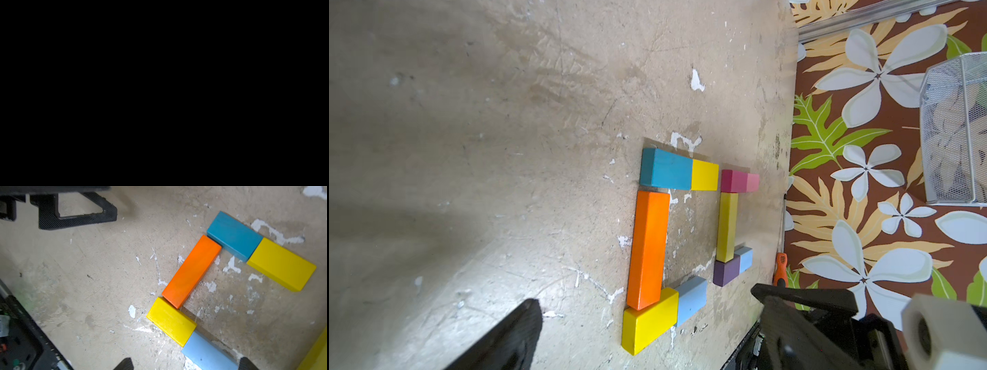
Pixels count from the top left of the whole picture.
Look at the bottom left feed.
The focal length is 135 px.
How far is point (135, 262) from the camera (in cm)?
20.2
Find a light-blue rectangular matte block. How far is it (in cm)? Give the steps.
Location: (209, 358)
Edge pixels: (201, 369), (219, 347)
Size in pixels = √((219 − 201)² + (369 − 347)²) = 28 px
Physical size ≈ 3.1 cm
Depth = focal length × physical size / size in pixels = 135 × 3.1 / 28 = 14.9 cm
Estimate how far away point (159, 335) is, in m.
0.186
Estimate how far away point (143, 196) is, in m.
0.209
